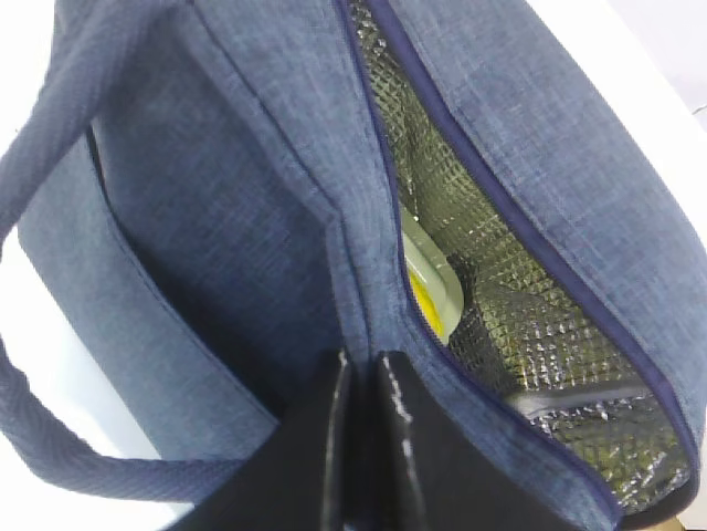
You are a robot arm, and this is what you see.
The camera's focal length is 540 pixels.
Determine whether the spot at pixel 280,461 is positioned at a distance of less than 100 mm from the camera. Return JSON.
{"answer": true}
